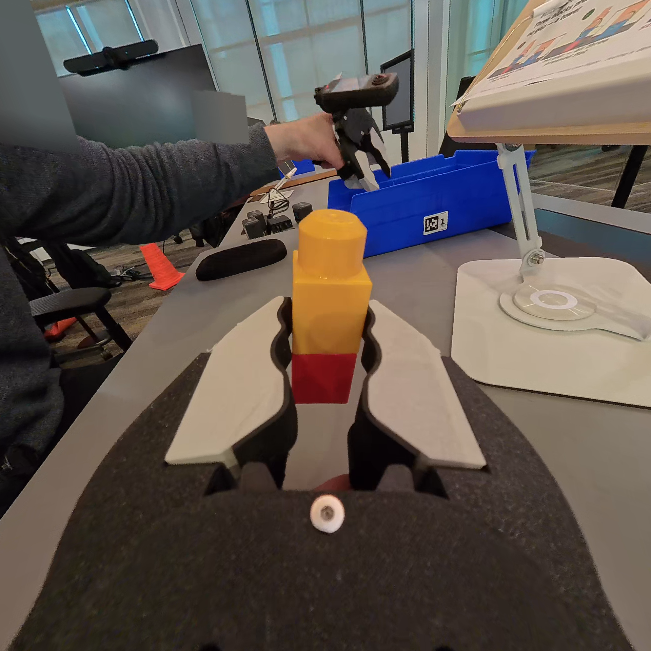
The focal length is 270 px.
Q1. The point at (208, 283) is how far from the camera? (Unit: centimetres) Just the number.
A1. 51.7

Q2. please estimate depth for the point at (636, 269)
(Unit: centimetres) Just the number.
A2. 29.4

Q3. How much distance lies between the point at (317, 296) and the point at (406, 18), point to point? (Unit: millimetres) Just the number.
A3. 5828

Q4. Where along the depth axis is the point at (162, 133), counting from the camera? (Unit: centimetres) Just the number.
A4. 303.5

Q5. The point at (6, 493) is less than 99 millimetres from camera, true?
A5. no

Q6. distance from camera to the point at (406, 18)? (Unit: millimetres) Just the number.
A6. 3851

